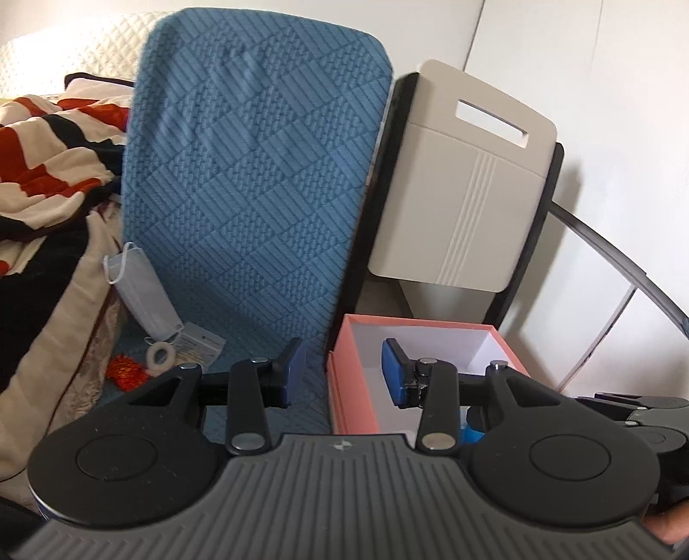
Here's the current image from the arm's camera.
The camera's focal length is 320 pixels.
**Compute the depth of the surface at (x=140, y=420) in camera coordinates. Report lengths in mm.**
59 mm.

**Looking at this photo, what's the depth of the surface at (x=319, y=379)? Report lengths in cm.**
51.2 cm.

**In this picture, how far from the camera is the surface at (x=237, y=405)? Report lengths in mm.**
75 mm.

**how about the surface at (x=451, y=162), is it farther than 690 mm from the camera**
No.

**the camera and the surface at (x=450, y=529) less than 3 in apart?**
Yes.

